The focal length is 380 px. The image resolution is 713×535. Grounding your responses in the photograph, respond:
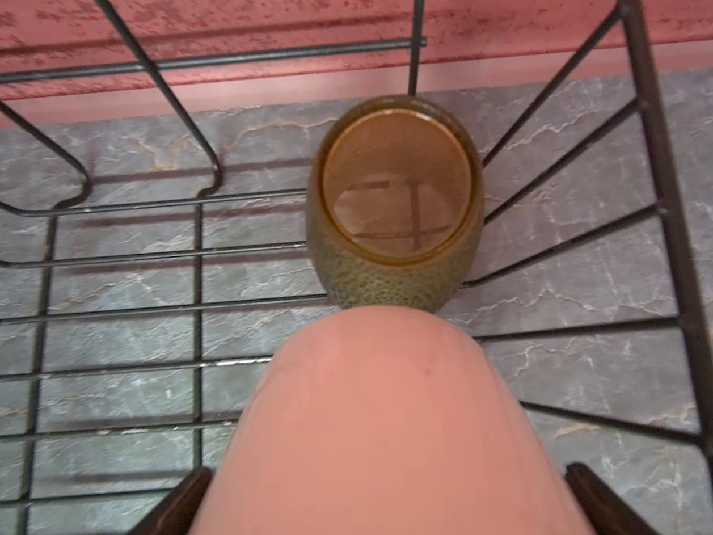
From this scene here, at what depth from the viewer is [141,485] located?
0.199m

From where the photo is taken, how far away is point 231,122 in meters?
0.231

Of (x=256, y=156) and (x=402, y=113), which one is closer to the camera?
(x=402, y=113)

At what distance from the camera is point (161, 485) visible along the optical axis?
0.650ft

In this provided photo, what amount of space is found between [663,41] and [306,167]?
23.1 cm

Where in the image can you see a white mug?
(392, 472)

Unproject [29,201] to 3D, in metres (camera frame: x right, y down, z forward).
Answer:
(-0.184, -0.035, 0.231)

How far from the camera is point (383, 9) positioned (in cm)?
20.5

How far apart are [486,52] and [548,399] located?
0.196 meters

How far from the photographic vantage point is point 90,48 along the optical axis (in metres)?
0.222

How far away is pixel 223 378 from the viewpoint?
0.672ft

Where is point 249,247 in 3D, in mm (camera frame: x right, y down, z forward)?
(-58, -10, 215)

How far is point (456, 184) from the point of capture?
0.109 meters

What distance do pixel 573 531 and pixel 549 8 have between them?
0.242 meters

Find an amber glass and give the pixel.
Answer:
(395,201)

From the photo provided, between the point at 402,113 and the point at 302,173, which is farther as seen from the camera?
the point at 302,173

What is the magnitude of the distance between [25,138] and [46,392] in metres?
0.139

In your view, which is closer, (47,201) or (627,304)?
(627,304)

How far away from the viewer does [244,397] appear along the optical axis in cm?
20.3
